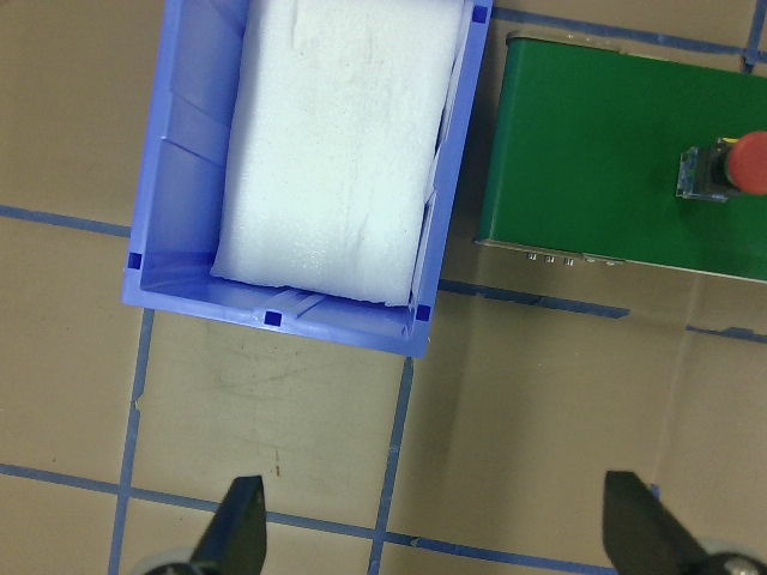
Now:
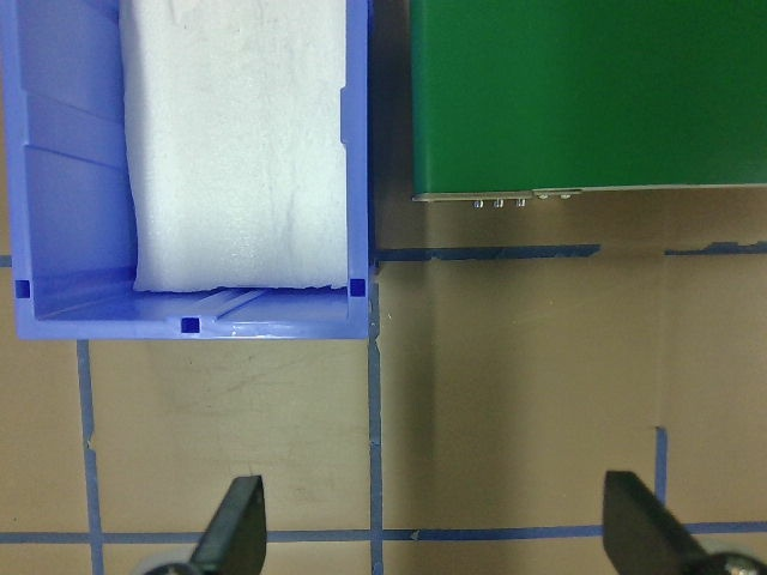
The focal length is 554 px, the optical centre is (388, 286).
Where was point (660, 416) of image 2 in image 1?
[657, 474]
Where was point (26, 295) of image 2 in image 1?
[136, 266]
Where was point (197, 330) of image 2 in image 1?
[278, 323]
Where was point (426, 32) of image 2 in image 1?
[515, 100]
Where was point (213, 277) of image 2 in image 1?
[283, 276]
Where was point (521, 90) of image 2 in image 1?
[589, 165]
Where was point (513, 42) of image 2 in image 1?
[589, 122]
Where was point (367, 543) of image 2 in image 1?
[369, 541]
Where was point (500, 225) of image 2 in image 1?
[544, 277]
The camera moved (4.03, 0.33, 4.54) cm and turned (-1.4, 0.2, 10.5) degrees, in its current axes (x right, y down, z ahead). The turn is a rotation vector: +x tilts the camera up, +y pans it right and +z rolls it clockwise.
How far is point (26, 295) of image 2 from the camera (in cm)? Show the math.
Same point in image 1: (136, 266)
Lens distortion: small
With the camera's turn undone = (136, 266) rotated by (1.4, -0.2, -10.5) degrees = (133, 299)
Disparity in x = 133 - 26 = 107 px
Pixels from centre = 133 - 388 = -255 px
Depth = (focal length * move right - pixels from centre * move ahead) / disparity = (554 * 4.03 - (-255) * 4.54) / 107 = (2232.62 - (-1157.7)) / 107 = 3390.32 / 107 = 31.7 cm
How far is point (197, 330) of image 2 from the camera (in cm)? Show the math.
Same point in image 1: (278, 323)
Lens distortion: small
With the camera's turn undone = (278, 323) rotated by (1.4, -0.2, -10.5) degrees = (284, 329)
Disparity in x = 284 - 197 = 87 px
Pixels from centre = 284 - 388 = -104 px
Depth = (focal length * move right - pixels from centre * move ahead) / disparity = (554 * 4.03 - (-104) * 4.54) / 87 = (2232.62 - (-472.16)) / 87 = 2704.78 / 87 = 31.1 cm
